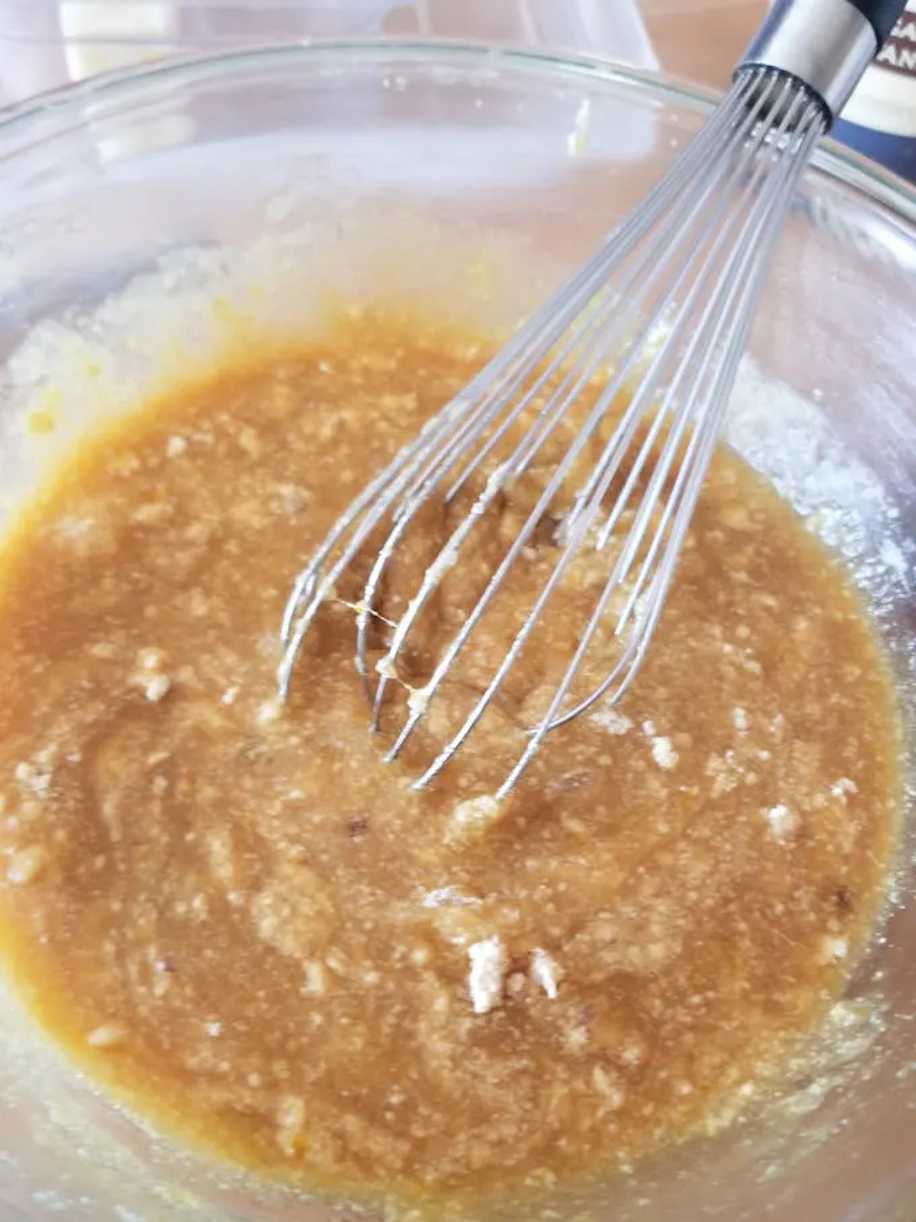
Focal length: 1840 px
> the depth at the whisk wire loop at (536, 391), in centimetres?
31.5 cm from the camera.
